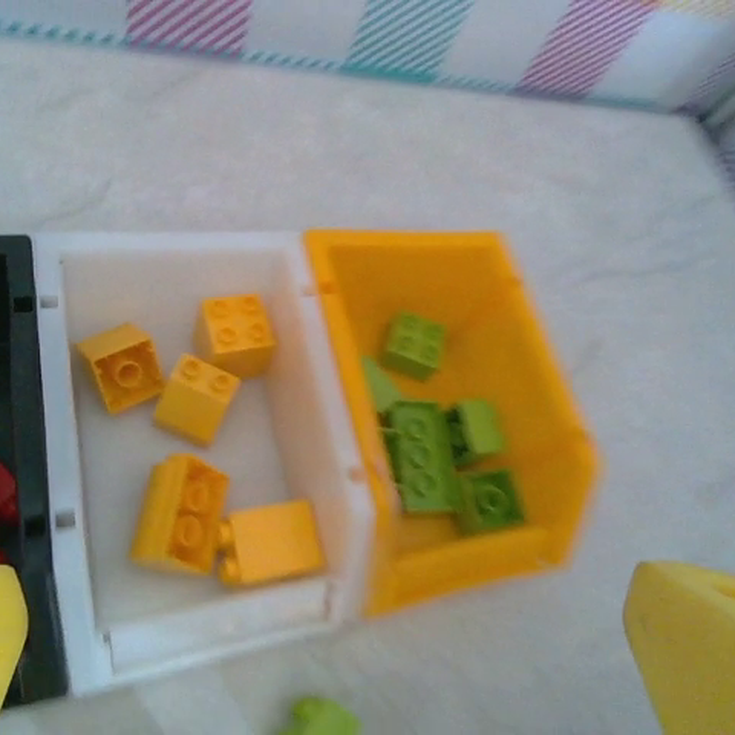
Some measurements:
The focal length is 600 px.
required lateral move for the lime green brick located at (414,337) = right
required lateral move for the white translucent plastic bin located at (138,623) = left
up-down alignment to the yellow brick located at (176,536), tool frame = down by 108 mm
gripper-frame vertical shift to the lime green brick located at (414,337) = down by 68 mm
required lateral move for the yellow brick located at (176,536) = left
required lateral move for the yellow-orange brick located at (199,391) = left
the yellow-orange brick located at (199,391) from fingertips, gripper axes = left by 58 mm, down by 65 mm, forward by 191 mm
